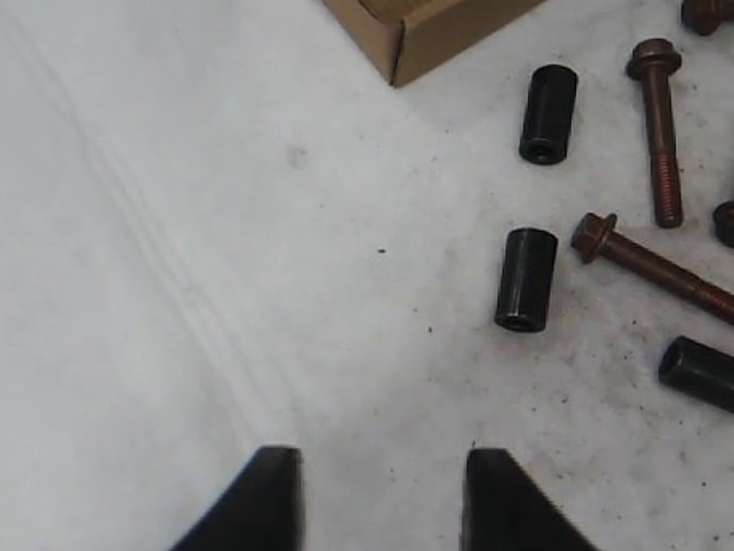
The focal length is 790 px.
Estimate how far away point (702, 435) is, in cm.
26.4
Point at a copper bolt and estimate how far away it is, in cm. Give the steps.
Pixel: (654, 62)
Opposite edges: (654, 39), (655, 221)
Apparent span = √((655 - 654)² + (221 - 39)²) = 182 px
True span ≈ 7.2 cm
Depth = focal length · true span / apparent span = 790 · 7.2 / 182 = 31.3 cm
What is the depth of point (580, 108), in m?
0.30
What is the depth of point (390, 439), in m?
0.26
